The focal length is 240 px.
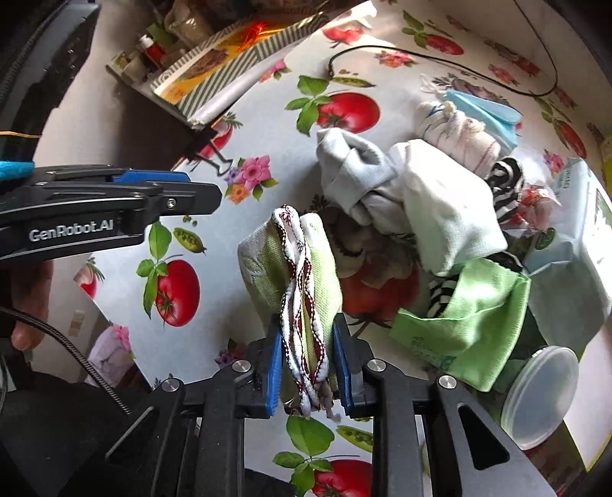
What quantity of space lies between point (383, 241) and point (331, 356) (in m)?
0.102

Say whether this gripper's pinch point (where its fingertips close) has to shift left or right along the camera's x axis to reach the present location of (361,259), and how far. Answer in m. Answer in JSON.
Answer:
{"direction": "right", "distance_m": 0.040}

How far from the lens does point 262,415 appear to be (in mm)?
64

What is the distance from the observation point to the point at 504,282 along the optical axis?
10.9 cm

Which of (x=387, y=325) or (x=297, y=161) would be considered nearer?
(x=387, y=325)

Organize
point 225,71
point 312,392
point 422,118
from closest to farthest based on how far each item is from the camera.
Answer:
point 312,392 < point 422,118 < point 225,71

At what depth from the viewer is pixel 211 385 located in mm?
67

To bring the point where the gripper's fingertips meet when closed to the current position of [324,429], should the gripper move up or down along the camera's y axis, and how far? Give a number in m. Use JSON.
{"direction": "down", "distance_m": 0.097}

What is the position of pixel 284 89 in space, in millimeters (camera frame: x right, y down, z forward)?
(-26, -209, 233)

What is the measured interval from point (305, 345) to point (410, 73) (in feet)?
1.014

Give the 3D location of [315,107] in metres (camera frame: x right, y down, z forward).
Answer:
(0.011, -0.164, 0.215)

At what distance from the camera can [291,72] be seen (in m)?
0.234

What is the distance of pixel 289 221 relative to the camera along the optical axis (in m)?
0.124

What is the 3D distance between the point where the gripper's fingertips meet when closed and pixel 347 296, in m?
0.051

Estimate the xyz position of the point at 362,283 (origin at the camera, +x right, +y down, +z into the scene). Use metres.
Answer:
(0.042, 0.017, 0.168)

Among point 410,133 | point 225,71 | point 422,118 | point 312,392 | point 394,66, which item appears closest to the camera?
point 312,392

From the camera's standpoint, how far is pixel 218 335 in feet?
0.622

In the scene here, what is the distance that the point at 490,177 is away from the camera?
13.4 centimetres

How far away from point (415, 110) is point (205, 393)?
275mm

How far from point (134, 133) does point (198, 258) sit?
0.695 m

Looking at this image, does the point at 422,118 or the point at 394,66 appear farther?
the point at 394,66

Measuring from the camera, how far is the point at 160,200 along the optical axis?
9.4 cm

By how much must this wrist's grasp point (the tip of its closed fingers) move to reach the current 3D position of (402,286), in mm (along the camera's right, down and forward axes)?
(69, -17, 31)

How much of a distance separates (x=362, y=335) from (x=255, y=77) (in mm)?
373

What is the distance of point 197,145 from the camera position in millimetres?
250

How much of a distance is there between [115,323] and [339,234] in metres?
0.287
